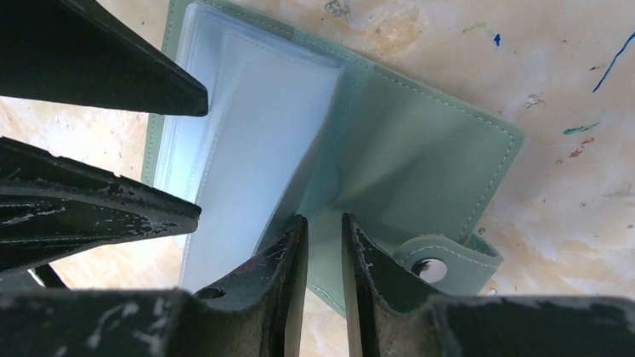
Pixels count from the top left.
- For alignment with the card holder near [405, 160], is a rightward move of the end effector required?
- Yes.
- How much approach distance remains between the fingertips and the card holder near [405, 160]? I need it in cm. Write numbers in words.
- Two centimetres.
